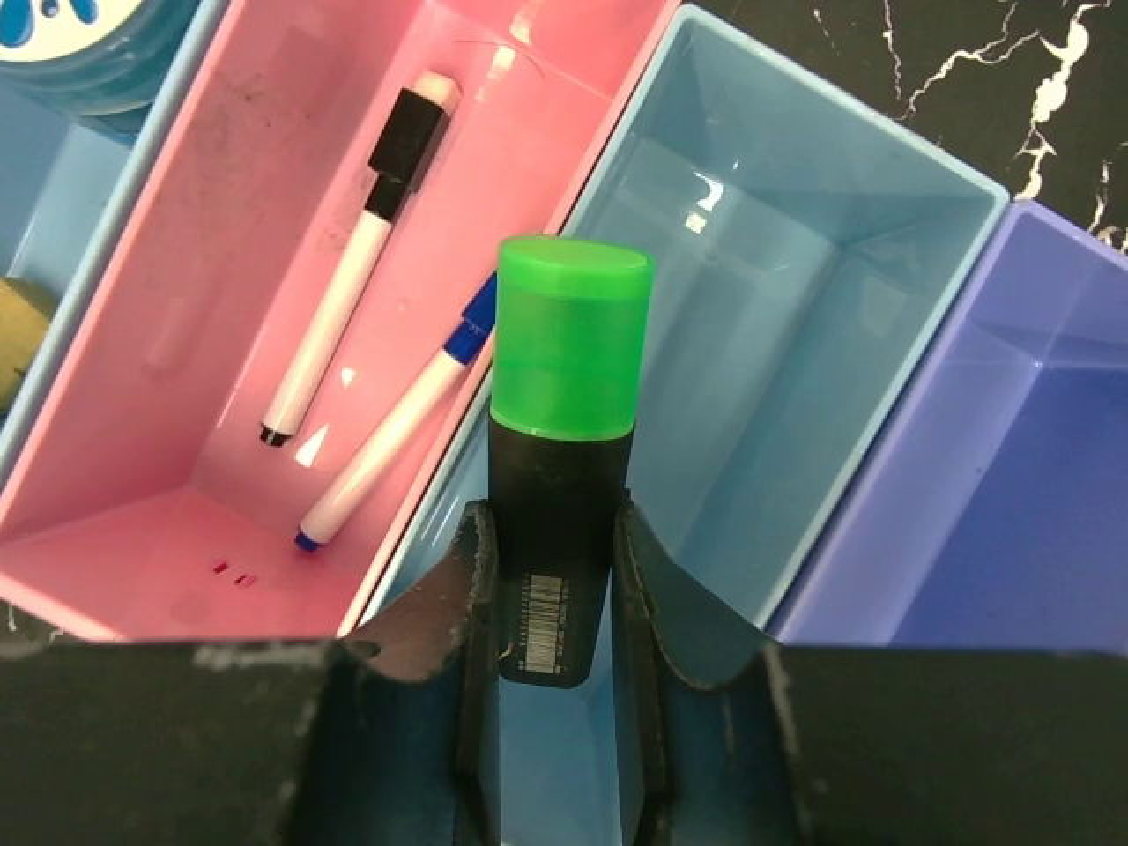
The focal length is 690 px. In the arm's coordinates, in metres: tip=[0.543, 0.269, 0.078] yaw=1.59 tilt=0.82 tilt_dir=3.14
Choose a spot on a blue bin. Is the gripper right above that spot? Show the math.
Blue bin: pixel (73, 184)
Where the gripper would land: (562, 520)
Gap right in the picture ≈ -0.137 m
Gap up in the picture ≈ 0.089 m
Picture right, in the arm's axes = (cos(yaw), sin(yaw)) = (cos(1.59), sin(1.59)) = (-0.019, 1.000)
Picture up, in the arm's axes = (-sin(yaw), cos(yaw)) = (-1.000, -0.019)
Move = gap right × picture right + gap up × picture up = -0.137 × (-0.019, 1.000) + 0.089 × (-1.000, -0.019) = (-0.086, -0.139) m
Goal = tip + move = (0.543, 0.269) + (-0.086, -0.139) = (0.457, 0.130) m
Distance to move = √((-0.086)² + (-0.139)²) = 0.163 m
Lined up (within 0.02 m)? 0.163 ≥ 0.02, so no
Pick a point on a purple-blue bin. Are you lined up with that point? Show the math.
Purple-blue bin: pixel (977, 533)
Where the gripper would land: (562, 520)
Gap right in the picture ≈ 0.122 m
Gap up in the picture ≈ -0.014 m
Picture right, in the arm's axes = (cos(yaw), sin(yaw)) = (cos(1.59), sin(1.59)) = (-0.019, 1.000)
Picture up, in the arm's axes = (-sin(yaw), cos(yaw)) = (-1.000, -0.019)
Move = gap right × picture right + gap up × picture up = 0.122 × (-0.019, 1.000) + (-0.014) × (-1.000, -0.019) = (0.012, 0.122) m
Goal = tip + move = (0.543, 0.269) + (0.012, 0.122) = (0.555, 0.391) m
Distance to move = √(0.012² + 0.122²) = 0.123 m
Lined up (within 0.02 m)? 0.123 ≥ 0.02, so no
